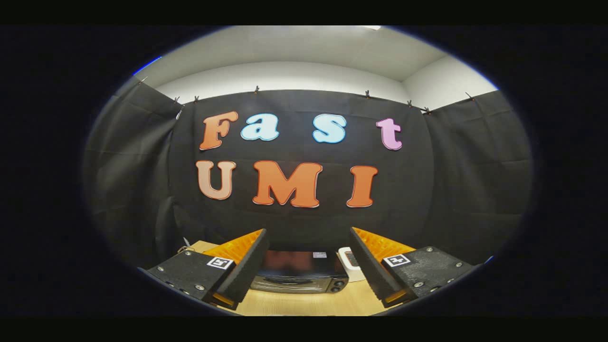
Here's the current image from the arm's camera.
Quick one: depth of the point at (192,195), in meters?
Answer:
Roughly 0.847 m.
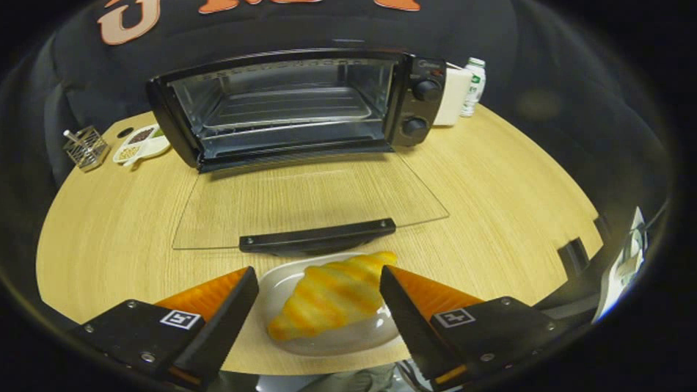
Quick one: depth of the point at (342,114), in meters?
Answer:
Roughly 0.312 m.
